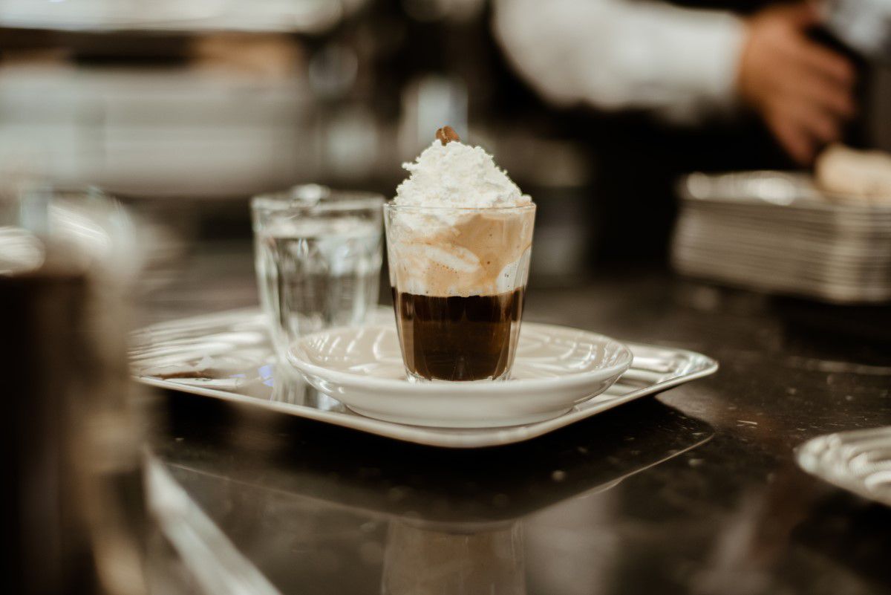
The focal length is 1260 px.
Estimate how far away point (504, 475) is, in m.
0.508
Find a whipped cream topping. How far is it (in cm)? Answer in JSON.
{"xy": [458, 226], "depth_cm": 58.3}
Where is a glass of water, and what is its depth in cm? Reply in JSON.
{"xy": [316, 259], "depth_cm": 71.5}
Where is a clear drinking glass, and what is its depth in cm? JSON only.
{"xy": [459, 287], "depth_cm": 59.3}
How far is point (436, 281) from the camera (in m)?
0.594
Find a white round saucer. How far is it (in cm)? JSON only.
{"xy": [462, 405], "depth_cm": 51.8}
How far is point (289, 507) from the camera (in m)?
0.480
